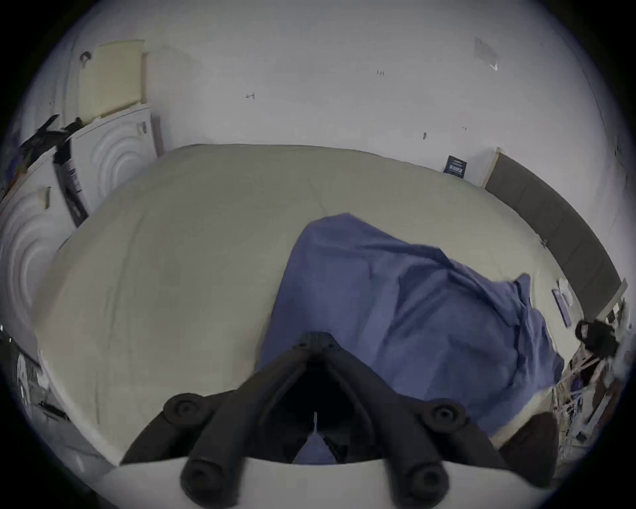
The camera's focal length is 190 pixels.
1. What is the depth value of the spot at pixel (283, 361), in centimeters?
It's about 8.0 centimeters away.
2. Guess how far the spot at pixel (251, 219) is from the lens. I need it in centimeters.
The depth is 33.8 centimeters.
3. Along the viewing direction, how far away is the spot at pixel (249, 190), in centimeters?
Close to 42.0 centimeters.
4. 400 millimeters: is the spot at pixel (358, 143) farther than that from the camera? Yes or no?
Yes.
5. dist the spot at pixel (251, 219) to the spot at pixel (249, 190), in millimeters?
Just about 127 millimeters.
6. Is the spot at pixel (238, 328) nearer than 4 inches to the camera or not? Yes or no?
No.
